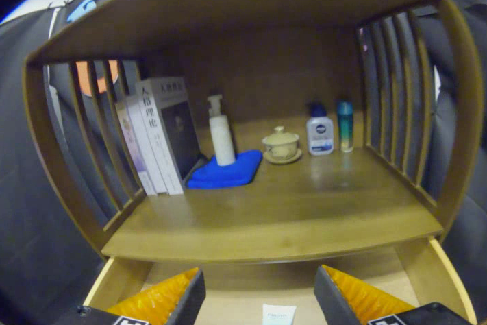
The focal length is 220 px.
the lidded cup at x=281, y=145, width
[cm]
7.4 cm
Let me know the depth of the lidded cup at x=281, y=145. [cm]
45.6 cm
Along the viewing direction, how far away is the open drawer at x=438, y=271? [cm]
19.8 cm
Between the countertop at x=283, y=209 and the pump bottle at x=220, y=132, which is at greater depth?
The pump bottle
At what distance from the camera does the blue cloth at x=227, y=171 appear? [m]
0.448 m
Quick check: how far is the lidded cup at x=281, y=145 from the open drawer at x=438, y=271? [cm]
39.5 cm
